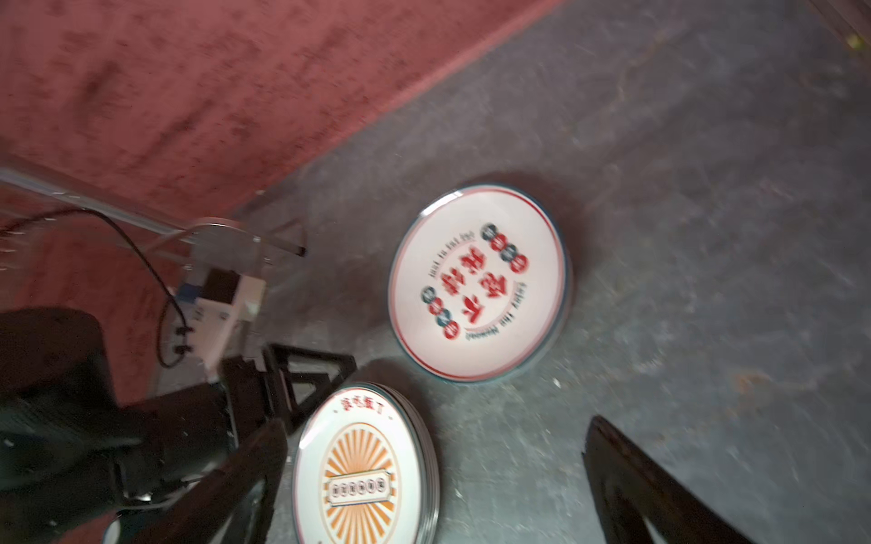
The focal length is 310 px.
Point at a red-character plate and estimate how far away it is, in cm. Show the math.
Location: (482, 270)
Endpoints: (391, 322), (562, 244)
Size in the image = √((562 - 391)² + (322 - 244)²) = 188 px
Physical size ≈ 19.7 cm
Distance from the camera = focal length × physical size / size in the image = 310 × 19.7 / 188 = 32.5 cm
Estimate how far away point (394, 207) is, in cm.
46.0
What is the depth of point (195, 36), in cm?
43.3
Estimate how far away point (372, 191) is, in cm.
49.7
